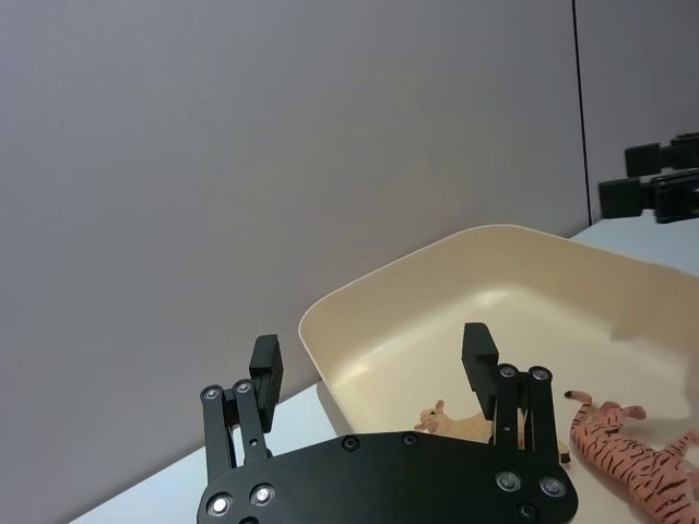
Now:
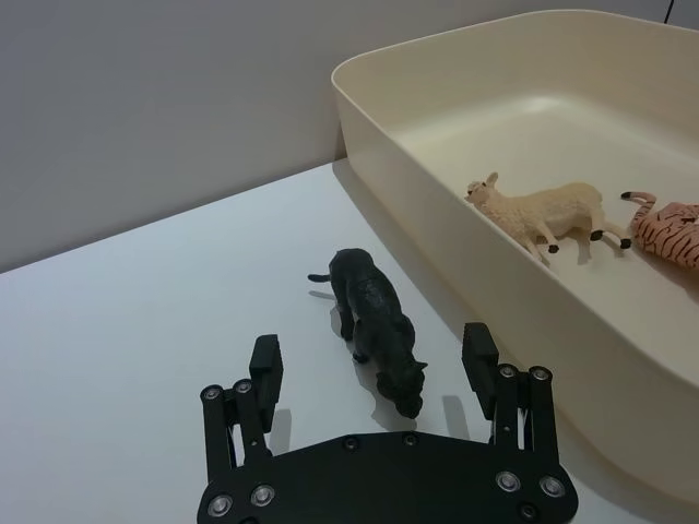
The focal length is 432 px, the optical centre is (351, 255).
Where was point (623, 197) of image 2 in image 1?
[566, 395]
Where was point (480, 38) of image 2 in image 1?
[422, 259]
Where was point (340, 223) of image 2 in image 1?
hidden
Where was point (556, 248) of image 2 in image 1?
hidden
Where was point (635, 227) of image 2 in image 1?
[572, 438]
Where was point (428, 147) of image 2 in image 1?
[397, 358]
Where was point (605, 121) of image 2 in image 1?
[547, 309]
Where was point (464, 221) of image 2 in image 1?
hidden
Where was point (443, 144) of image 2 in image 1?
[410, 353]
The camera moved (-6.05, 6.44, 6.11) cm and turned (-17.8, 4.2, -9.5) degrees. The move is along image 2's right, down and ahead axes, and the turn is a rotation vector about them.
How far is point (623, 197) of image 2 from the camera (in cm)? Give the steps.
In image 1: (566, 395)
Lens distortion: small
With the camera's turn undone = (566, 395) rotated by (17.8, -4.2, 9.5) degrees = (504, 282)
Disparity in x = 504 - 623 = -119 px
Pixels from centre = 504 - 351 = 153 px
Depth = (focal length * move right - pixels from centre * move ahead) / disparity = (432 * (-6.05) - 153 * 6.11) / (-119) = (-2613.6 - 934.83) / (-119) = -3548.43 / (-119) = 29.8 cm
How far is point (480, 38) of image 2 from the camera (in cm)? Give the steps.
In image 1: (422, 259)
Lens distortion: small
With the camera's turn undone = (422, 259) rotated by (17.8, -4.2, 9.5) degrees = (402, 132)
Disparity in y = 132 - 38 = 94 px
Pixels from centre = 132 - 255 = -123 px
Depth = (focal length * move down - pixels from centre * move ahead) / disparity = (432 * 6.44 - (-123) * 6.11) / 94 = (2782.08 - (-751.53)) / 94 = 3533.61 / 94 = 37.6 cm
